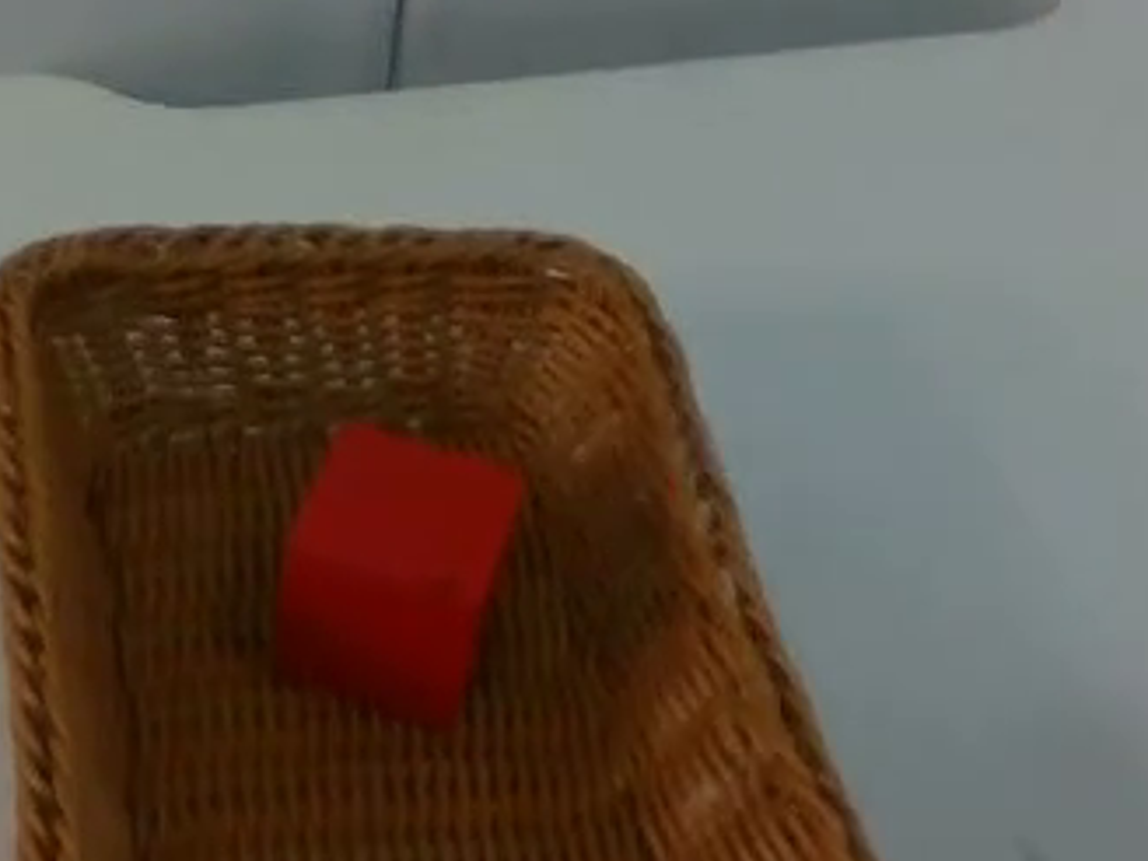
Q1. Size comparison in the real world: which is bigger, the basket seen at (33, 684) or the cube seen at (400, 572)? Answer in JSON.
A1. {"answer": "basket"}

Q2. If you use the cube seen at (400, 572) as a reference, is the basket seen at (33, 684) on the left or the right in the photo? Answer in JSON.
A2. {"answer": "left"}

